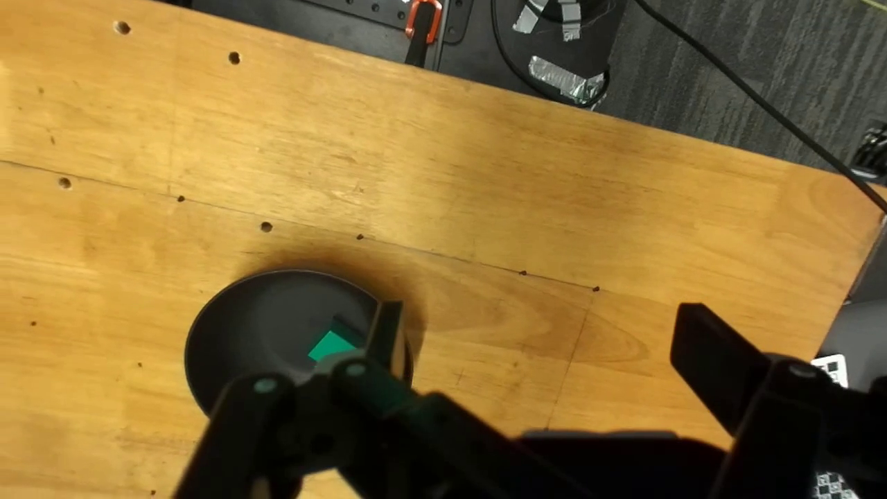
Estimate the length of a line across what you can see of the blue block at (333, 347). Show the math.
Actual size ≈ 3.1 cm
Edge pixels: (319, 363), (343, 338)
Apparent size = √((343 - 319)² + (363 - 338)²) = 35 px
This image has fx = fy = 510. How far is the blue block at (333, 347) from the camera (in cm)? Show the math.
Distance = focal length × actual size / apparent size = 510 × 3.1 / 35 = 45.2 cm
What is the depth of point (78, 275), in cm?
43.1
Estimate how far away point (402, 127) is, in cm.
40.2
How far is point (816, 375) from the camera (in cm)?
11.3
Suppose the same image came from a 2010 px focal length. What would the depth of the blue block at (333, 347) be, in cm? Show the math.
Distance = focal length × actual size / apparent size = 2010 × 3.1 / 35 = 178.0 cm
